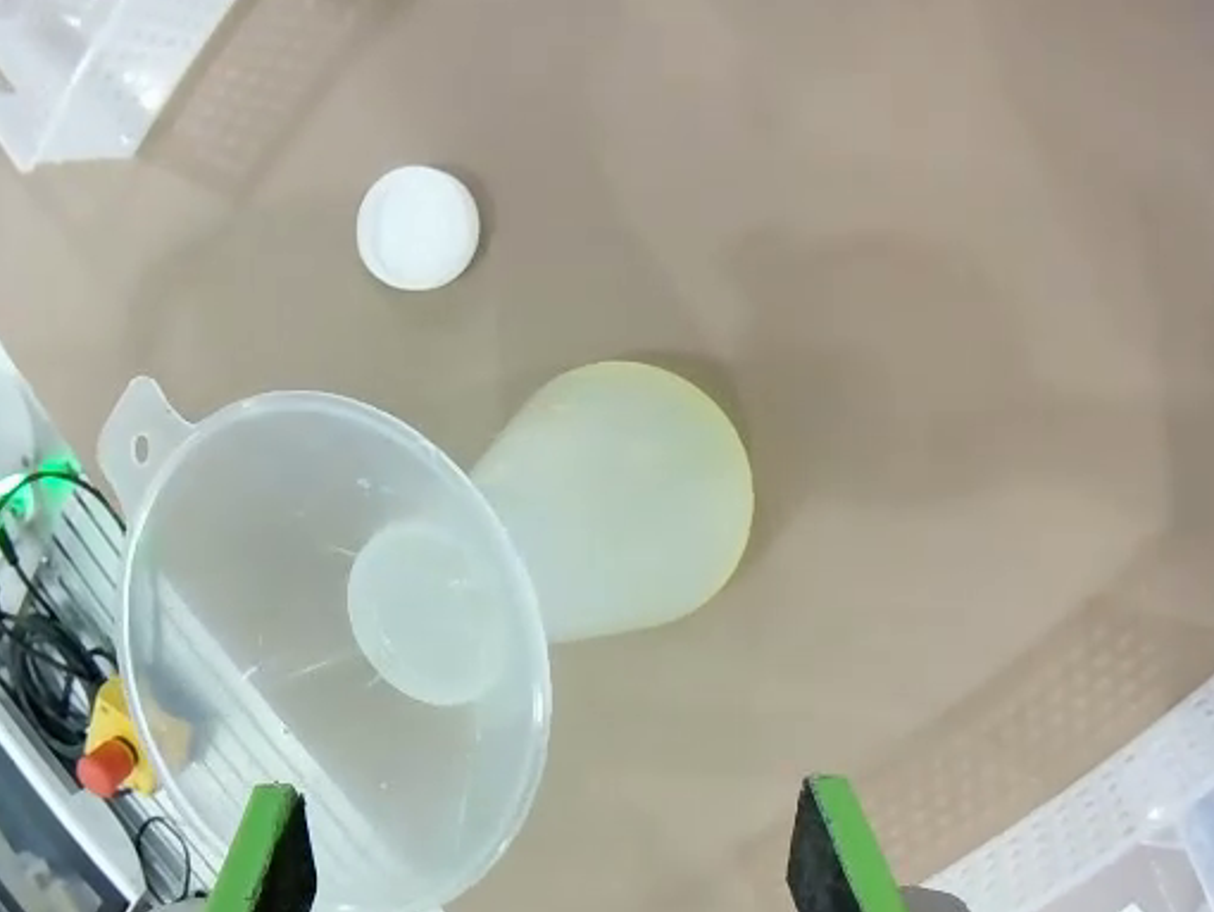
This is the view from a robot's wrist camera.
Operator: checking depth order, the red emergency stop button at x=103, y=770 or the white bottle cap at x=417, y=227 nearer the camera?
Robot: the white bottle cap
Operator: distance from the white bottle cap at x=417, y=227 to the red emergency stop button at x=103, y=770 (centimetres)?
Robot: 49.4 centimeters
